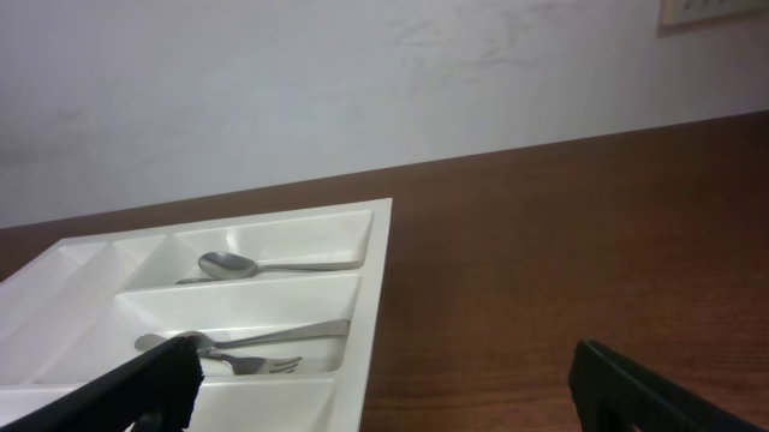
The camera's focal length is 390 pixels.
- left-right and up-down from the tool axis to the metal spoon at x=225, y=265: Left: 18cm and down: 16cm
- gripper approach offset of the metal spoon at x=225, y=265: 30cm
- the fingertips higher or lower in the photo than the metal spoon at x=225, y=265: Lower
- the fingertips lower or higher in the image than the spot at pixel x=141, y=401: Higher
